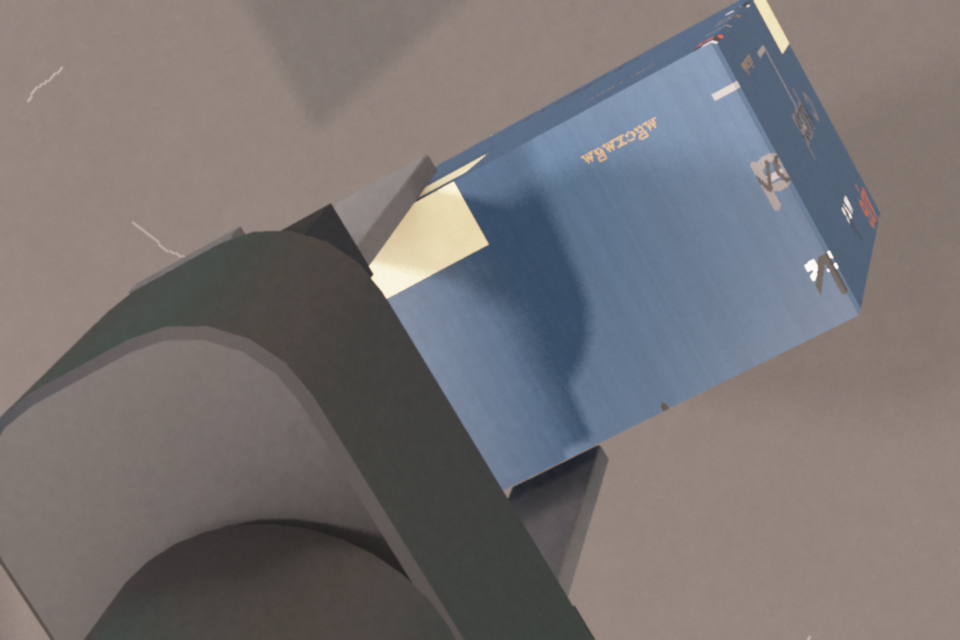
**Depth to the spot at pixel [299, 598], please.**
around 30.0 cm

**The spot at pixel [348, 579] and the spot at pixel [871, 574]: which is further from the camera?**
the spot at pixel [871, 574]

**How far does the camera sit from the spot at pixel [98, 300]?**
around 70.8 cm

